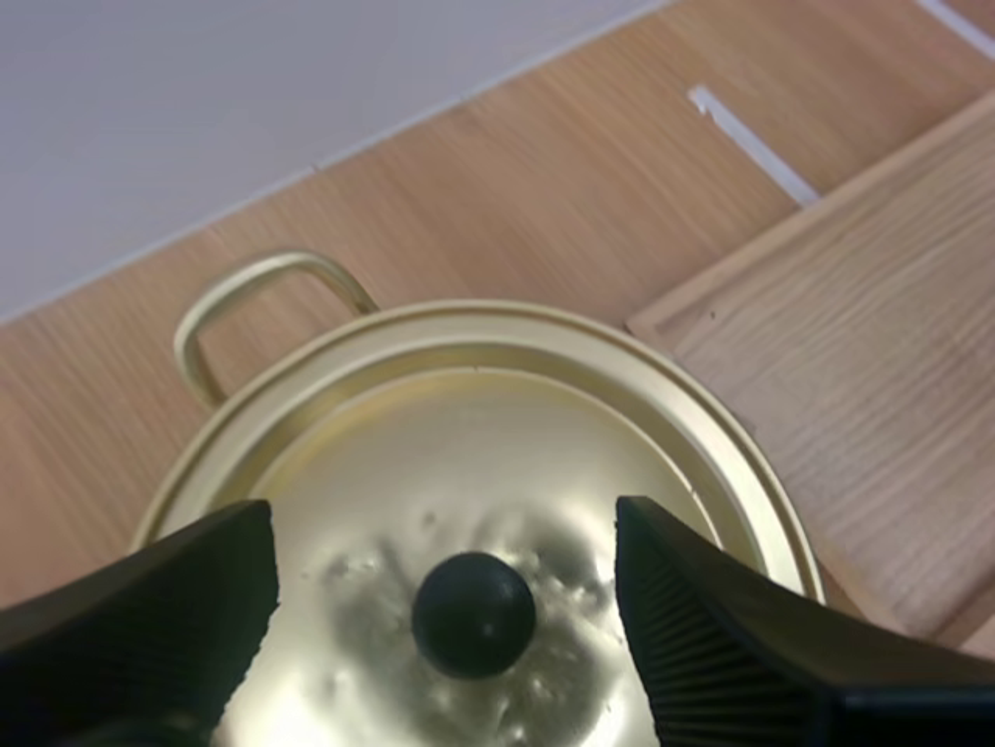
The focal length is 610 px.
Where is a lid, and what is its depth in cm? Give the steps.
Location: (468, 411)
Edge pixels: (154, 499), (787, 499)
Apparent size = 787 - 154 = 633 px
Physical size ≈ 16.3 cm
Distance from the camera = focal length × physical size / apparent size = 610 × 16.3 / 633 = 15.7 cm
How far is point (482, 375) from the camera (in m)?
0.175
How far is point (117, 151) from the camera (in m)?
0.264
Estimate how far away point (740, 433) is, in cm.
16.5
